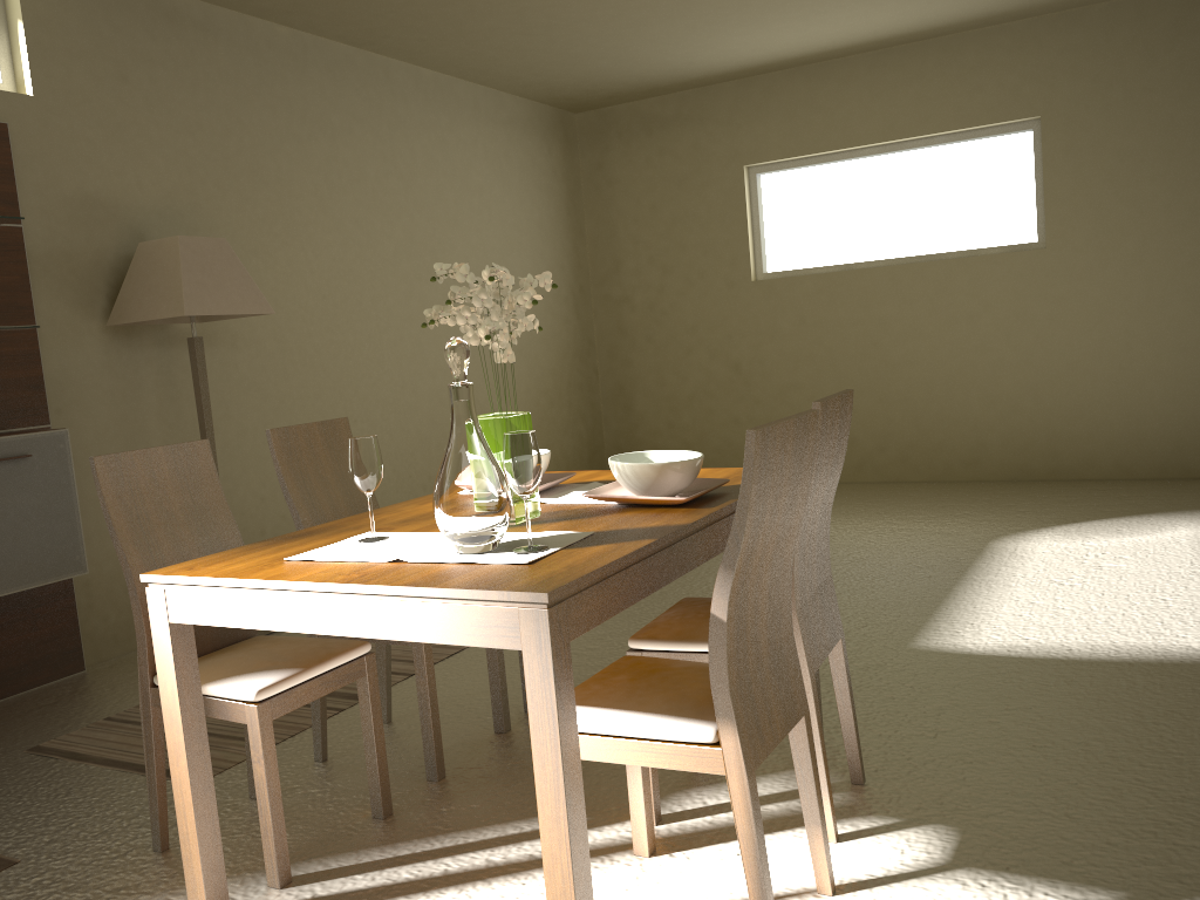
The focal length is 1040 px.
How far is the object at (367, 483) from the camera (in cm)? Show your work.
Endpoints: (365, 436), (371, 543)
Physical size ≈ 23.7 cm
Apparent size = √((371 - 365)² + (543 - 436)²) = 107 px
Depth = focal length · physical size / apparent size = 1040 · 23.7 / 107 = 230.4 cm
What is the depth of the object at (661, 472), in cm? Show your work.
Endpoints: (608, 463), (703, 462)
Physical size ≈ 23.0 cm
Apparent size = √((703 - 608)² + (463 - 462)²) = 95 px
Depth = focal length · physical size / apparent size = 1040 · 23.0 / 95 = 251.8 cm
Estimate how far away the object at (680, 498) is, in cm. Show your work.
Endpoints: (584, 493), (715, 488)
Physical size ≈ 32.1 cm
Apparent size = √((715 - 584)² + (493 - 488)²) = 131 px
Depth = focal length · physical size / apparent size = 1040 · 32.1 / 131 = 254.8 cm
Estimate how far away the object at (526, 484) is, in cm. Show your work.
Endpoints: (519, 430), (536, 552)
Physical size ≈ 23.9 cm
Apparent size = √((536 - 519)² + (552 - 430)²) = 123 px
Depth = focal length · physical size / apparent size = 1040 · 23.9 / 123 = 202.1 cm
